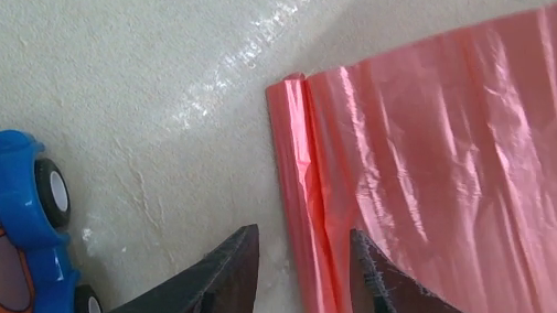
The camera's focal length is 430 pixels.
Looking at this frame, should the TCP go left to align with the orange-and-blue toy at (22, 277)? Return a boolean. true
